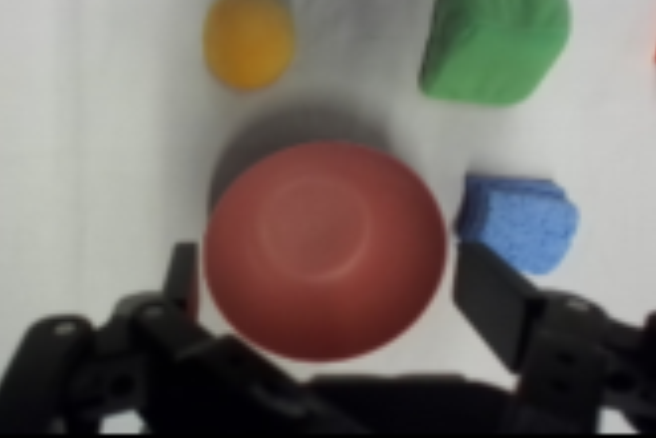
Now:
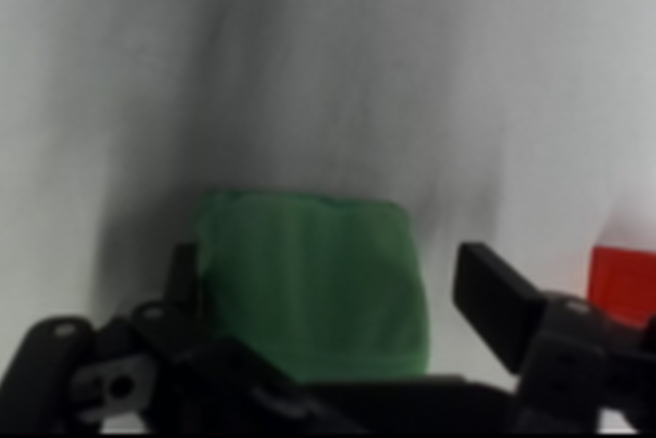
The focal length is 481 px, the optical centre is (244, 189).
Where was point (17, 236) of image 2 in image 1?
out of view
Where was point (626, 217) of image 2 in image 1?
out of view
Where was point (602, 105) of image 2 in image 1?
out of view
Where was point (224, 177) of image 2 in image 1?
out of view
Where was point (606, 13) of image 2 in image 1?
out of view
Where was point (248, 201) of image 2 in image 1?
out of view
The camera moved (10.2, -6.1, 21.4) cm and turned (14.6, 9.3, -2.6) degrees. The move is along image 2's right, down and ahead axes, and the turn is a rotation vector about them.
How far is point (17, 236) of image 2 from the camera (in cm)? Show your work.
In image 1: out of view, so can't triangulate
Depth by eye ≈ 17.3 cm
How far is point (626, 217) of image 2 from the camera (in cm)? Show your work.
In image 1: out of view, so can't triangulate
Depth by eye ≈ 20.8 cm
